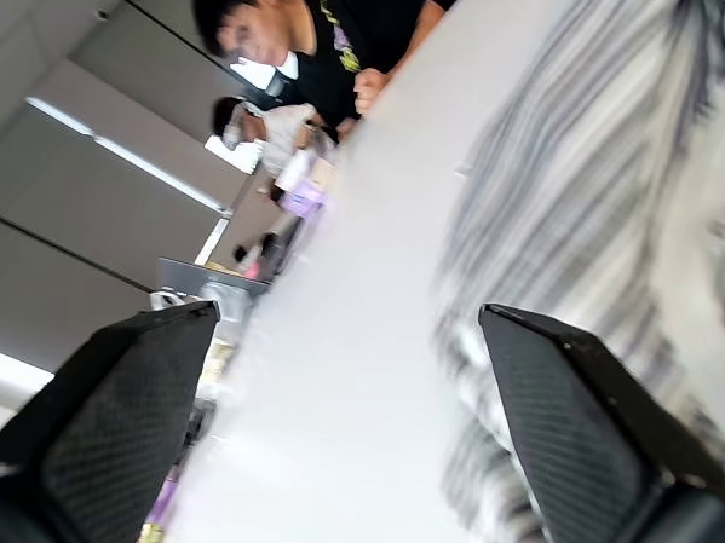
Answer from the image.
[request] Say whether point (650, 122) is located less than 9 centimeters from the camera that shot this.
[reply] Nope.
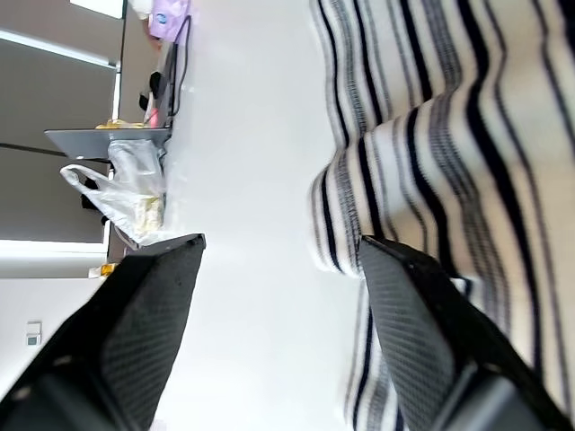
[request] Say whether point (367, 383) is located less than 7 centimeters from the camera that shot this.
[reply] Nope.
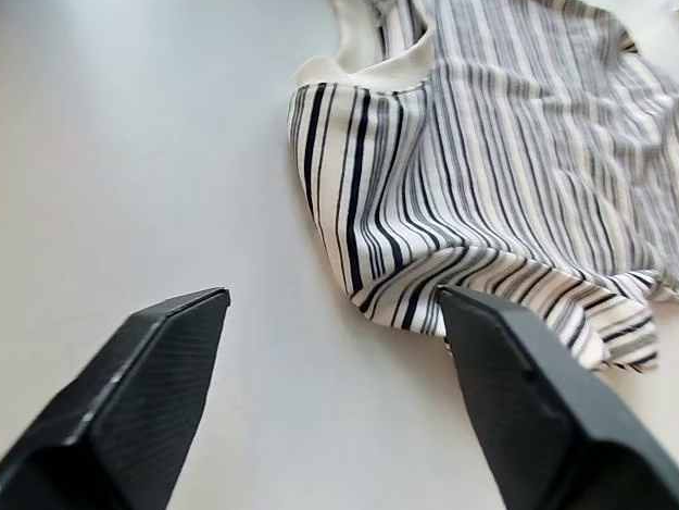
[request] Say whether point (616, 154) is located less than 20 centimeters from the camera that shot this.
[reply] Nope.
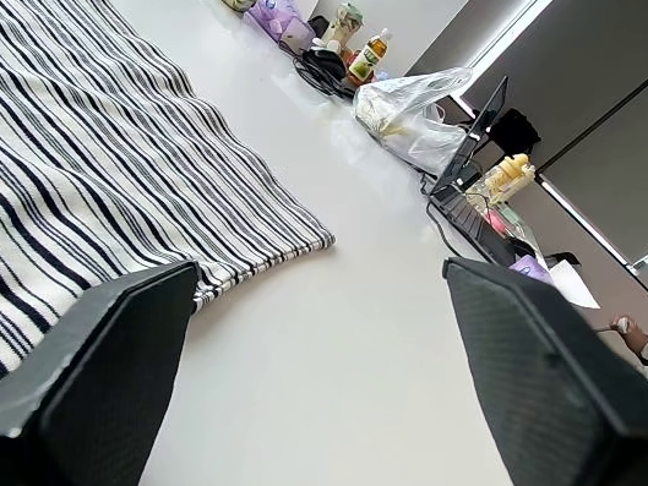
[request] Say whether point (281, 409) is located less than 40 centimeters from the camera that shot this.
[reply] Yep.
